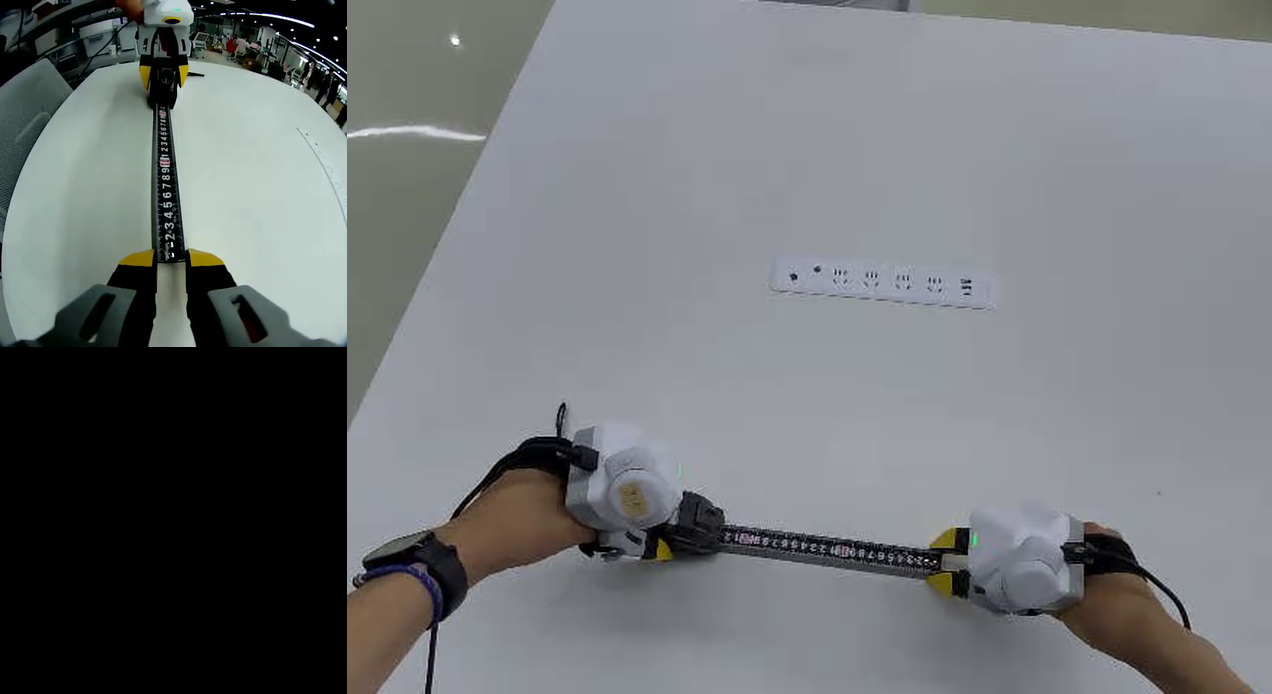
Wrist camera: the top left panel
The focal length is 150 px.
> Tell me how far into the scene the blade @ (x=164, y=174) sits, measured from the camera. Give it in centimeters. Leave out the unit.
16.2
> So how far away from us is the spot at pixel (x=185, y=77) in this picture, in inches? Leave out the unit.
9.9
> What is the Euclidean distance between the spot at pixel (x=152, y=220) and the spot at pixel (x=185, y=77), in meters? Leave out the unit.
0.260
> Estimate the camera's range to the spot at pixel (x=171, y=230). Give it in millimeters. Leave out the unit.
122
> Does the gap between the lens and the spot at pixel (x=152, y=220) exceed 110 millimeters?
yes
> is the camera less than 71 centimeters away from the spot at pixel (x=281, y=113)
yes
